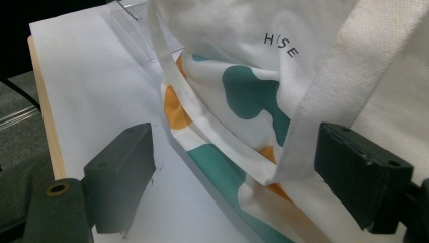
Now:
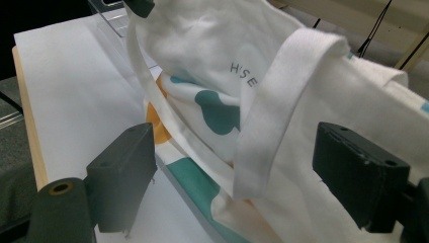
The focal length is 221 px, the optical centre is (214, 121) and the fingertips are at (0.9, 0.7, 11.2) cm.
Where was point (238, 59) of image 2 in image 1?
[273, 29]
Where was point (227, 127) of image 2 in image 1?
[254, 109]
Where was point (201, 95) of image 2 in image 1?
[231, 71]
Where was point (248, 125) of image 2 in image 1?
[318, 84]
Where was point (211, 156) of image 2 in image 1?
[236, 141]
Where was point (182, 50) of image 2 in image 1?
[210, 20]
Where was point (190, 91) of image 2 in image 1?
[217, 68]
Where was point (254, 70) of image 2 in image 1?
[295, 39]
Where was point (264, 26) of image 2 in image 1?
out of view
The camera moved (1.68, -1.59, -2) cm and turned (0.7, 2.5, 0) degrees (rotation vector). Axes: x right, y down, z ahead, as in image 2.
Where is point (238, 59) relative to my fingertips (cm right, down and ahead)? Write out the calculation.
Same point in image 1: (273, 29)
Lens distortion: small
With the camera's turn undone = (273, 29) rotated by (-0.7, -2.5, 0) degrees = (263, 33)
Parallax in y = 33 - 59 = -26 px
Pixels from centre = 33 - 121 = -88 px
Depth = (focal length × move down - pixels from centre × move ahead) / parallax = (221 × (-1.59) - (-88) × (-2)) / (-26) = (-351.39 - 176) / (-26) = -527.39 / (-26) = 20.3 cm
Right of the camera = (x - centre x) × depth / focal length = (238 - 214) × 20.3 / 221 = 2.2 cm
Down from the camera = (y - centre y) × depth / focal length = (59 - 121) × 20.3 / 221 = -5.7 cm
Offset = (right, down, depth) - fingertips = (2.2, -5.7, 20.3) - (0.9, 0.7, 11.2) = (1.3, -6.4, 9.1) cm
Would closing now pinch that exact spot? no
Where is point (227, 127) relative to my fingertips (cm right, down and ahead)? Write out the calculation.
Same point in image 1: (254, 109)
Lens distortion: small
With the camera's turn undone = (254, 109) rotated by (-0.7, -2.5, 0) degrees = (244, 112)
Parallax in x = 244 - 227 = 17 px
Pixels from centre = 244 - 214 = 30 px
Depth = (focal length × move right - pixels from centre × move ahead) / parallax = (221 × 1.68 - 30 × (-2)) / 17 = (371.28 - (-60)) / 17 = 431.28 / 17 = 25.4 cm
Right of the camera = (x - centre x) × depth / focal length = (227 - 214) × 25.4 / 221 = 1.5 cm
Down from the camera = (y - centre y) × depth / focal length = (127 - 121) × 25.4 / 221 = 0.7 cm
Offset = (right, down, depth) - fingertips = (1.5, 0.7, 25.4) - (0.9, 0.7, 11.2) = (0.6, 0.0, 14.2) cm
Would closing now pinch that exact spot? no
